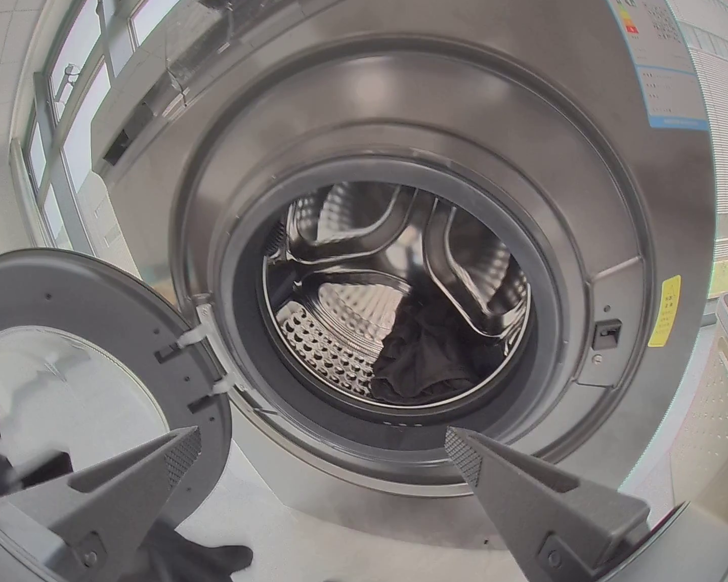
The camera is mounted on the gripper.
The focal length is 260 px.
How far is the drum at pixel [397, 304] from where the picture was taken? Answer in mm.
Answer:
~532 mm
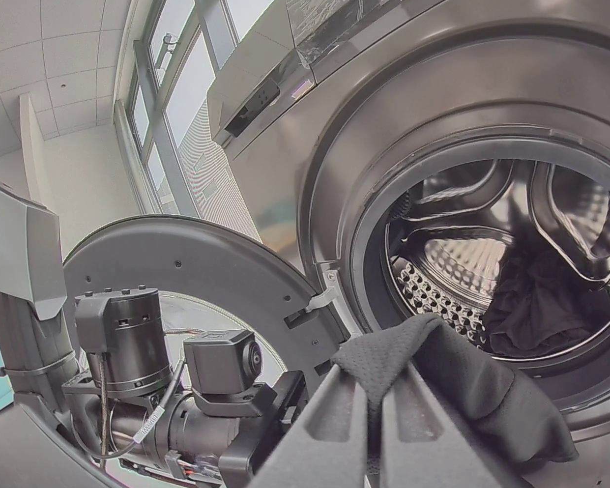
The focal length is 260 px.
How far is the point at [519, 276] from where the picture was taken? Answer in mm.
Answer:
~314 mm
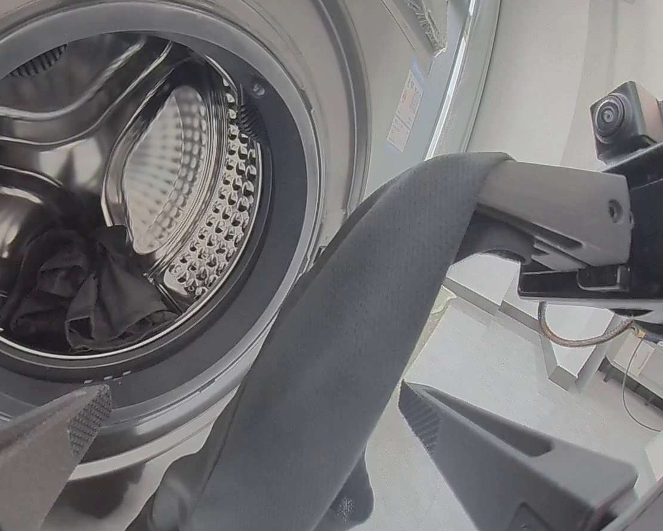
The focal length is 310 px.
How far is the point at [23, 10] from where the picture was taken? Answer in mm.
Answer:
~56 mm
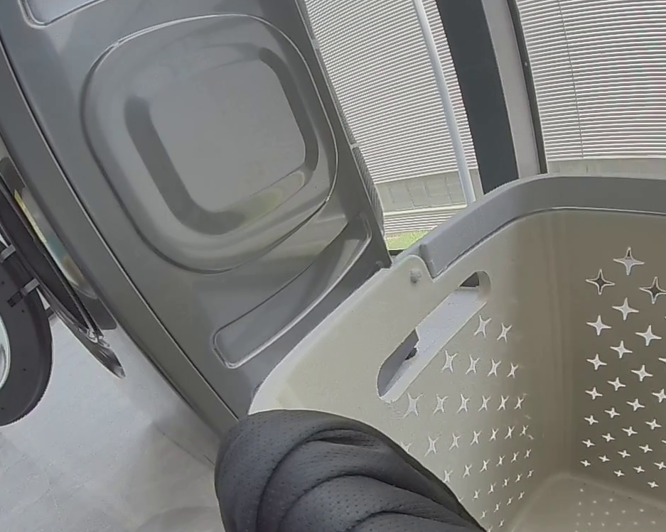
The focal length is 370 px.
How far is the point at [564, 106] from where the picture was taken? Answer in mm.
Answer:
~546 mm
